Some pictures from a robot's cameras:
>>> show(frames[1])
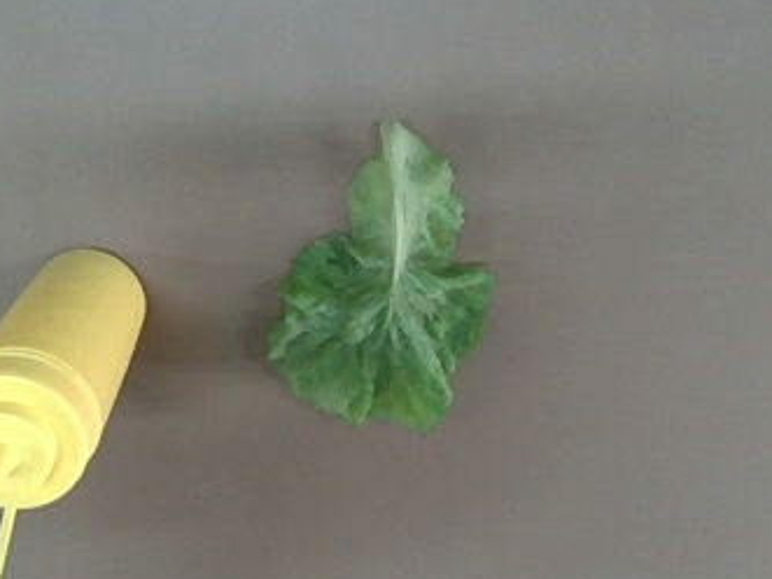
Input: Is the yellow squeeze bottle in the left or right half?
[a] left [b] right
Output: [a]
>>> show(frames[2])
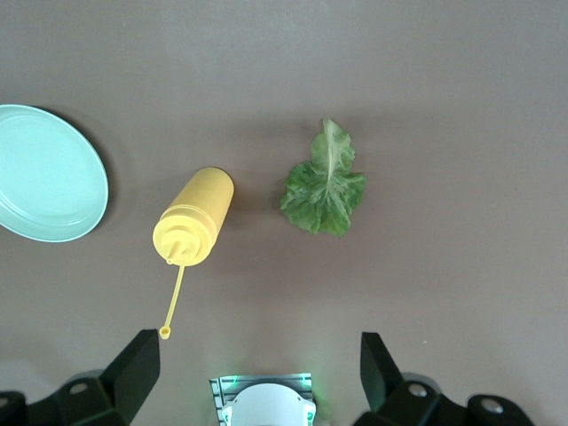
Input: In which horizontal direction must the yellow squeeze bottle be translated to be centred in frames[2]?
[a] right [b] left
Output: [a]
